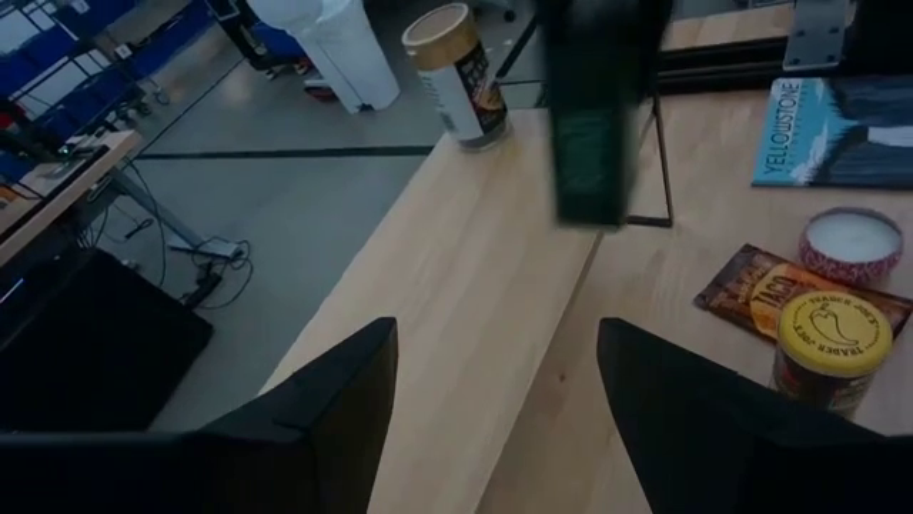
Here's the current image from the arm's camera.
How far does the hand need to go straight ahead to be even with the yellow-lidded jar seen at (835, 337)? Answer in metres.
0.12
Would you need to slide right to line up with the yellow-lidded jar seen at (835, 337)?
Yes
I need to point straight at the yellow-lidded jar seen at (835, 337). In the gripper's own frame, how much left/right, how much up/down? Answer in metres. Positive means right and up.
0.19, -0.07
